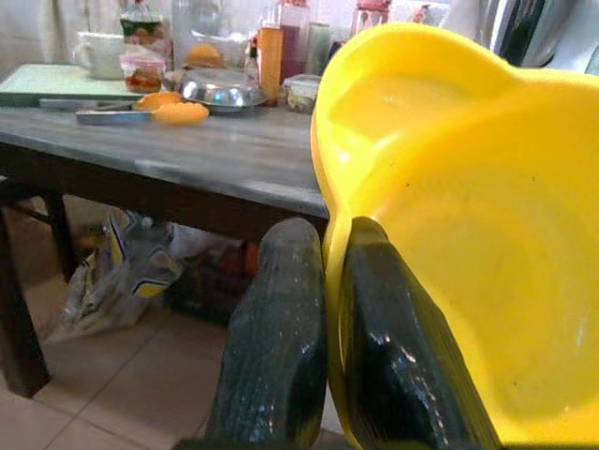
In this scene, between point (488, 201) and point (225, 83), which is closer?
point (488, 201)

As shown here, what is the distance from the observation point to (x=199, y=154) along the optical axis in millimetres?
481

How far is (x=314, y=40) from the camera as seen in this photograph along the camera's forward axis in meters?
0.94

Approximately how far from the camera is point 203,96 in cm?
67.9

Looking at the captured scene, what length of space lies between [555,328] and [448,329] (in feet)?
0.26

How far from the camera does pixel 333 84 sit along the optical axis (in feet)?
0.33

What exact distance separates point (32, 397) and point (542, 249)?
1.16 meters

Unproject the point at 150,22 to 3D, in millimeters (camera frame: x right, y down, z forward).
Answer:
(-376, -494, 952)

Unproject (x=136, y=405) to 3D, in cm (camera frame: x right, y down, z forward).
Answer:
(-40.0, 45.8, 92.3)

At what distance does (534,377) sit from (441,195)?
63 mm

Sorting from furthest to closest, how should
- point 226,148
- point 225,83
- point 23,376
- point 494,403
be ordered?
1. point 23,376
2. point 225,83
3. point 226,148
4. point 494,403

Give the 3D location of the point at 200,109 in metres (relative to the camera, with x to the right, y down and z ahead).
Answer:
(-0.157, -0.173, 0.602)

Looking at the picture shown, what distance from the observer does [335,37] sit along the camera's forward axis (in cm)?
93.3

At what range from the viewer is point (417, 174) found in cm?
12.6

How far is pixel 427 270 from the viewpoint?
0.402 feet

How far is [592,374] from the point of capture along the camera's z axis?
0.11 metres

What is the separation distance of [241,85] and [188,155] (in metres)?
0.28

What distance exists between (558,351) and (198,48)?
0.87 metres

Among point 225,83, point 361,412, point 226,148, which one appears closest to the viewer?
point 361,412

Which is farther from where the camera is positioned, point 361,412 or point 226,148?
point 226,148

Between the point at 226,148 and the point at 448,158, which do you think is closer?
the point at 448,158

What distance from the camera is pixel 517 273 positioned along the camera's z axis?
0.12 m

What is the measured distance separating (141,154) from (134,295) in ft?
2.27
